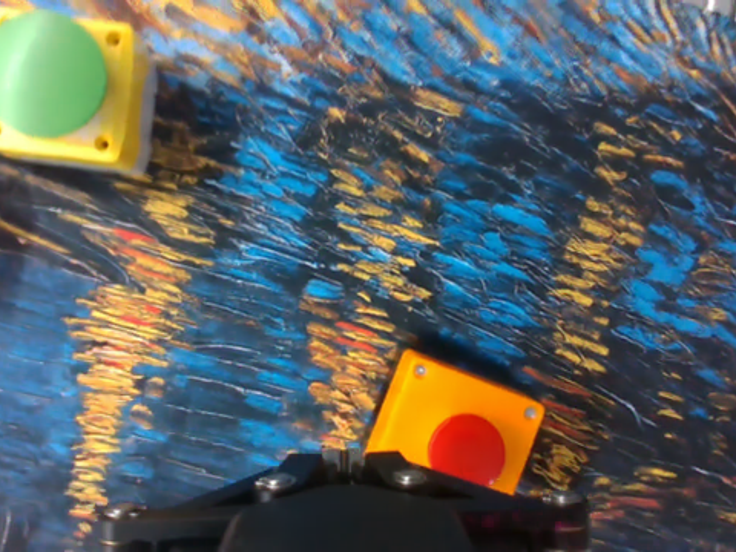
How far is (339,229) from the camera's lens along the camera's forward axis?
42.6 centimetres

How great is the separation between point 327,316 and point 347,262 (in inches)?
1.39

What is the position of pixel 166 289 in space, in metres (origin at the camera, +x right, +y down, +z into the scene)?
(-0.122, 0.008, 0.417)

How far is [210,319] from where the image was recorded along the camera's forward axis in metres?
0.421

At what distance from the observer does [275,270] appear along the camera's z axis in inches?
16.65

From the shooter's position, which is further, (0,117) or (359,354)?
(359,354)

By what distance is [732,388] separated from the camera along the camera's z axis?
0.459m

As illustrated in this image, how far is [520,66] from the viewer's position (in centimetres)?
43.4

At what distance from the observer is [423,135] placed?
42.9 centimetres

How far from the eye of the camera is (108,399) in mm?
417

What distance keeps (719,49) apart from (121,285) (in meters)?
0.404

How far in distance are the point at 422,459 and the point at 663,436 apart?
0.604ft

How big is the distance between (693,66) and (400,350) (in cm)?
26.1

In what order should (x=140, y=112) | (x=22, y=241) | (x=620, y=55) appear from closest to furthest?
(x=140, y=112) < (x=22, y=241) < (x=620, y=55)

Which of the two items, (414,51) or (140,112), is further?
(414,51)

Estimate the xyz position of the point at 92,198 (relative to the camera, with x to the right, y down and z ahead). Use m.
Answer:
(-0.163, -0.046, 0.409)

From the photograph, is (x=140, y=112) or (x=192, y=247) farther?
(x=192, y=247)

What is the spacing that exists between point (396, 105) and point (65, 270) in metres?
0.223

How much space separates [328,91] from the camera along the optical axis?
0.423 meters

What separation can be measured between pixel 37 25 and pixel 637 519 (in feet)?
1.476

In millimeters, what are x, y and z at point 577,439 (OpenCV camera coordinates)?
(134, 105, 449)

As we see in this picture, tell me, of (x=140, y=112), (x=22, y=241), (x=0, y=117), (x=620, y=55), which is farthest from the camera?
(x=620, y=55)

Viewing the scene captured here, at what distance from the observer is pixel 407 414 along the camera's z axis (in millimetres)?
370
